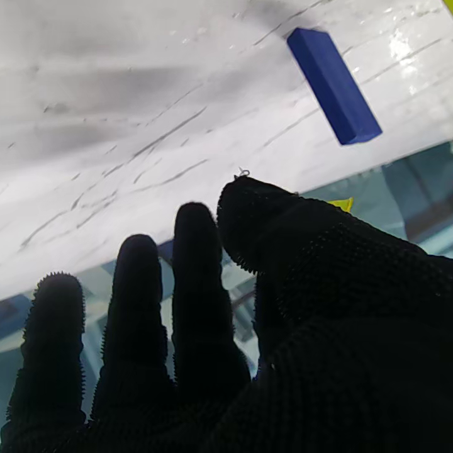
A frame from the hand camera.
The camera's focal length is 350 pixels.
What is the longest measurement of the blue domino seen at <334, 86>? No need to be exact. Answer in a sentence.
My estimate is 4 cm.
